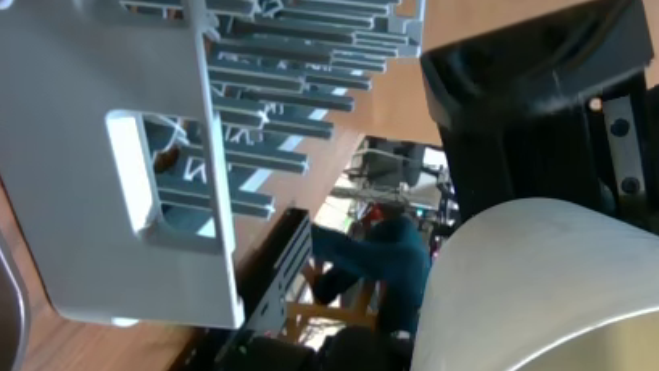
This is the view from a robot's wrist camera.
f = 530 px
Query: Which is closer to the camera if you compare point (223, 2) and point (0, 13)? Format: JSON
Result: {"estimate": "point (0, 13)"}
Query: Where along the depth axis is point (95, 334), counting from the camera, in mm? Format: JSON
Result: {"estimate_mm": 314}
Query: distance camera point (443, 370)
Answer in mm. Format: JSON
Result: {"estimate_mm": 70}
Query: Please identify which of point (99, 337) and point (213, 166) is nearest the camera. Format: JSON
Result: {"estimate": "point (213, 166)"}
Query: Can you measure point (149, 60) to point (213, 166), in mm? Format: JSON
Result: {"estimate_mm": 44}
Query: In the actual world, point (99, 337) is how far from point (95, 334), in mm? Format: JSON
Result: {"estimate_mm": 4}
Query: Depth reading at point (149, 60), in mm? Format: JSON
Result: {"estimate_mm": 199}
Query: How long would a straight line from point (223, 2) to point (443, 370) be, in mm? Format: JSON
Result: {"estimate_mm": 207}
